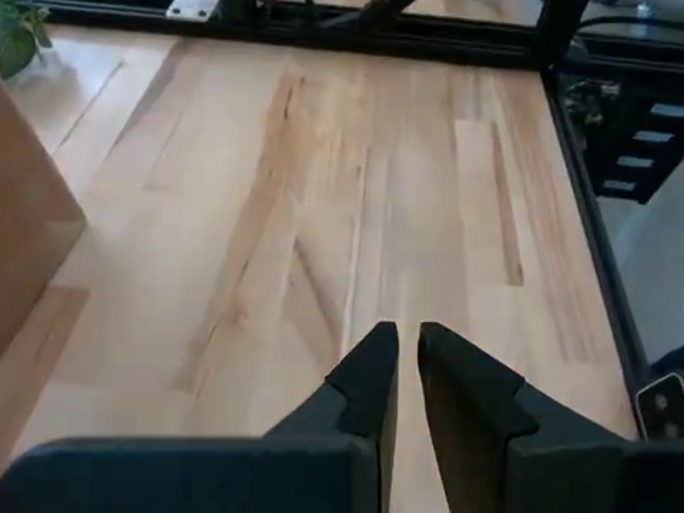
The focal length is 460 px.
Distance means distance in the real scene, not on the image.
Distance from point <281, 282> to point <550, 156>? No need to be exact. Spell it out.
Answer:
Thirty-one centimetres.
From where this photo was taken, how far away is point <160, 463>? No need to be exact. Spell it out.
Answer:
Four centimetres.
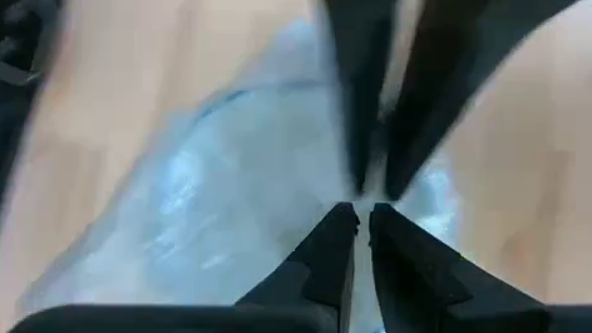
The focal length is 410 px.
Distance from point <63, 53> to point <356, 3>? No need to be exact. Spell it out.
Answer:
Nineteen centimetres.
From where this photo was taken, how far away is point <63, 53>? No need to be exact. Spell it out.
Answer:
Twenty-two centimetres.
